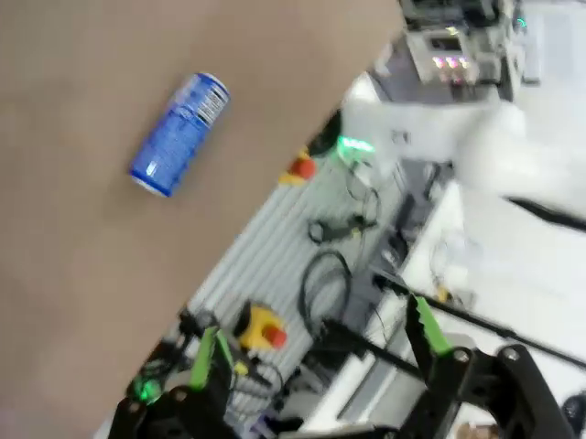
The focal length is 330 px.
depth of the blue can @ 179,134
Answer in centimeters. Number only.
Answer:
30.6
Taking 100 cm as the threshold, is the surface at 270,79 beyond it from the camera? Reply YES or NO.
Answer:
NO
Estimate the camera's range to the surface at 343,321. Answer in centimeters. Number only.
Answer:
93.2
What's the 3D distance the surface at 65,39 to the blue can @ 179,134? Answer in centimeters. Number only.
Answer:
16.4
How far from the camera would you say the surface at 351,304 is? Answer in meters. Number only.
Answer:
0.927
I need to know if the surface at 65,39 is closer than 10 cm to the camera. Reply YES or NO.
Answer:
NO
